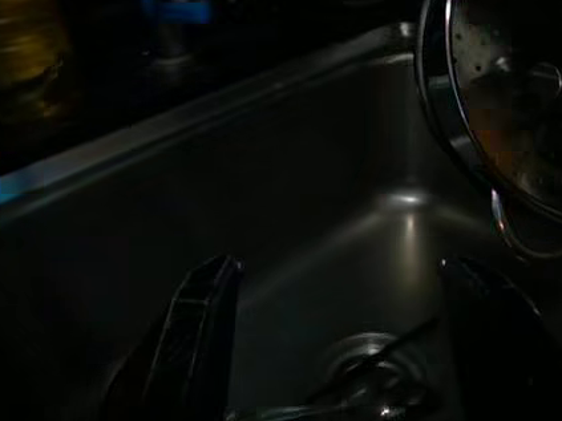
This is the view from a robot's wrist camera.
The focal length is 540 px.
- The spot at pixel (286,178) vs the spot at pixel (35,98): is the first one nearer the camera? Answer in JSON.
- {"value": false}
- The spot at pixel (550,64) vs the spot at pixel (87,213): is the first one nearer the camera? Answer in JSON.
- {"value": true}
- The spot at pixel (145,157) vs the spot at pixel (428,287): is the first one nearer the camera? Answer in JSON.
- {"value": true}
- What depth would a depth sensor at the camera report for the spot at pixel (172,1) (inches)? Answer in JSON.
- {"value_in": 17.2}
